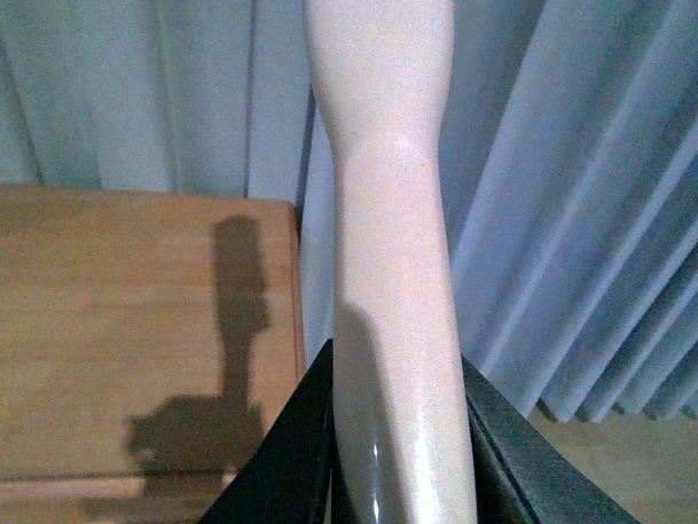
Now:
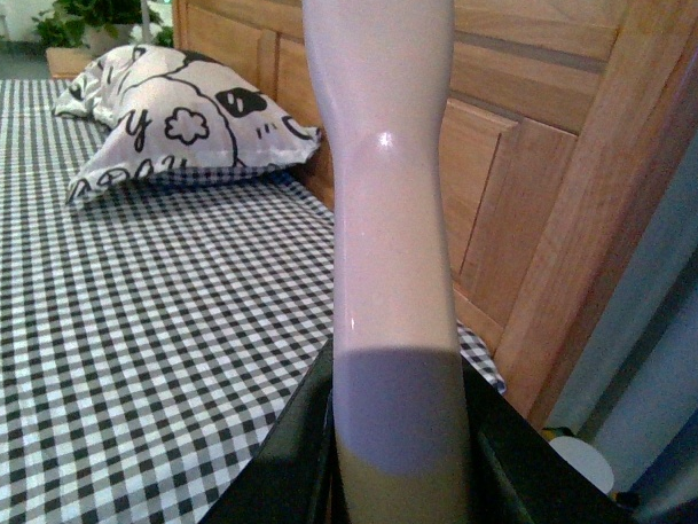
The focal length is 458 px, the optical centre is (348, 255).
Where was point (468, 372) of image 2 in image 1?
on the gripper
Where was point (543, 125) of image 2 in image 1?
out of view
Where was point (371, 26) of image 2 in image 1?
moved
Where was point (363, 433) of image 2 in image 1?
moved
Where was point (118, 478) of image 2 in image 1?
out of view
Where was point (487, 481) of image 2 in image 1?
on the gripper
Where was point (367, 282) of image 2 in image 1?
moved
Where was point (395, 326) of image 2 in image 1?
moved
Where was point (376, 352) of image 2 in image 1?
moved
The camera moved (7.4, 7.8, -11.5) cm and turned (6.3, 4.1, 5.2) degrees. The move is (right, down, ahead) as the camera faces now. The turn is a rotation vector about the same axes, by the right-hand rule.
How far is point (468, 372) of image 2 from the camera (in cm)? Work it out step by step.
Match in image 1: it moves with the camera, so can't triangulate
Estimated depth ≈ 8.7 cm
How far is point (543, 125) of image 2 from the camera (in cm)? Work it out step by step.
Match in image 1: out of view, so can't triangulate
Estimated depth ≈ 43.6 cm
